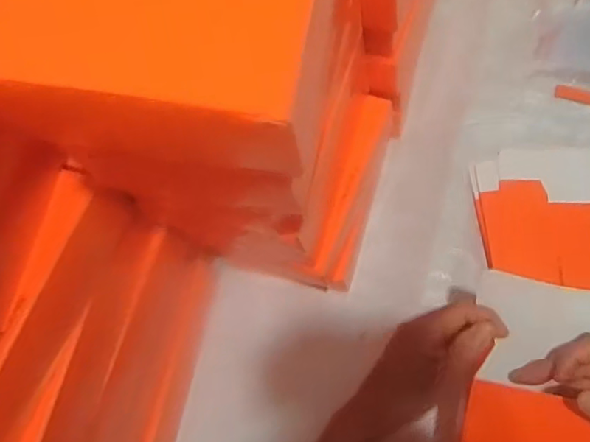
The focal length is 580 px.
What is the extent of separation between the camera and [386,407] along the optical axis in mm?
403

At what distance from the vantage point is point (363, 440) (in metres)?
0.41

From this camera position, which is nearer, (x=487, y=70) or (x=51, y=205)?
(x=51, y=205)

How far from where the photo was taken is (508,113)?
588 mm

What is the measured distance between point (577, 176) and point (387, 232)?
20.1 centimetres

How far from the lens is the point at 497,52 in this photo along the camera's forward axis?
0.62m

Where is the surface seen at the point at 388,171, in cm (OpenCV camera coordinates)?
(10.1, -5.3, 60.6)

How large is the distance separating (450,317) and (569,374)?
89 mm

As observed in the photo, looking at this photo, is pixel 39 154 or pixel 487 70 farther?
pixel 487 70

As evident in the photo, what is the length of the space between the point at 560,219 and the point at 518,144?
0.322 ft

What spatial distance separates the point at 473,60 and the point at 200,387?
1.438ft

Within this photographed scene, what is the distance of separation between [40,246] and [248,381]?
245 millimetres

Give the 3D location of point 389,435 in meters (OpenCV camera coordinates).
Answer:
(0.067, 0.149, 0.403)

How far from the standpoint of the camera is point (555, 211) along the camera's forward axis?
0.53 m

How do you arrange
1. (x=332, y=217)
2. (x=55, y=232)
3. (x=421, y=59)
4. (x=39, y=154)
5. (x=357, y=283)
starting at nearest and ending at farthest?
(x=39, y=154) → (x=55, y=232) → (x=332, y=217) → (x=357, y=283) → (x=421, y=59)

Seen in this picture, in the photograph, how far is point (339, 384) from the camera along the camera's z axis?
53.5cm

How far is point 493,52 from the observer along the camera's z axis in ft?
2.03

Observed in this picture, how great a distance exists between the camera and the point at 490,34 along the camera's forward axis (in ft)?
2.06

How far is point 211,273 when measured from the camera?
1.914ft

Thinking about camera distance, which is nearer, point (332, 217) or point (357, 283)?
point (332, 217)

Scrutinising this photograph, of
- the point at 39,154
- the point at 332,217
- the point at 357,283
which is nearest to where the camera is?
the point at 39,154

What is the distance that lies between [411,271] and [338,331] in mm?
91

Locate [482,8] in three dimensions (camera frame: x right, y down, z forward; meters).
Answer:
(0.220, -0.250, 0.644)
